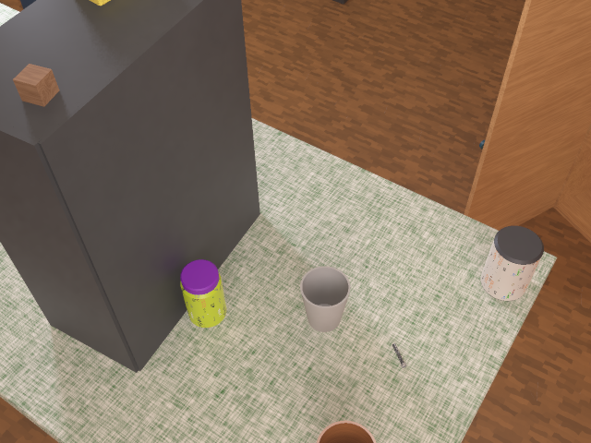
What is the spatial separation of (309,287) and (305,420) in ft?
0.648

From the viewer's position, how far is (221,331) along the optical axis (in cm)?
103.1

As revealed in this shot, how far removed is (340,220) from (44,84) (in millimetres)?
632

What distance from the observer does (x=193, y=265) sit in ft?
3.208

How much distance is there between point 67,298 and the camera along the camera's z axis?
90.0 centimetres

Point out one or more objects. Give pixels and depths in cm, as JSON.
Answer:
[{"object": "cup", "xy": [324, 293], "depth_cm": 103.8}, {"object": "cube", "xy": [36, 85], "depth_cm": 63.5}]

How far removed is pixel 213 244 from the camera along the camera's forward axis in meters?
1.052

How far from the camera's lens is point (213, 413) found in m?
0.947

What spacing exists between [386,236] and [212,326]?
0.340m

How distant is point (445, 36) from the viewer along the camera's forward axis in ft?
9.056

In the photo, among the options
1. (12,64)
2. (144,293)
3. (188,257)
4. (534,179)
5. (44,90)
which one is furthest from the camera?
(534,179)

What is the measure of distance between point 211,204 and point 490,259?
1.447 ft

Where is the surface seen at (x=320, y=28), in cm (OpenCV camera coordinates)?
(10.9, -82.9, 281.1)

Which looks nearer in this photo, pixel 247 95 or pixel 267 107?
pixel 247 95

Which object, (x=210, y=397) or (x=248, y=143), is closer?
(x=210, y=397)

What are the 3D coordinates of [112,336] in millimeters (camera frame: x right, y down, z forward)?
(-257, 161, 920)

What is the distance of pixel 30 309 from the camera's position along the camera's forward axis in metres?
1.062

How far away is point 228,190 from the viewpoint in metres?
1.026
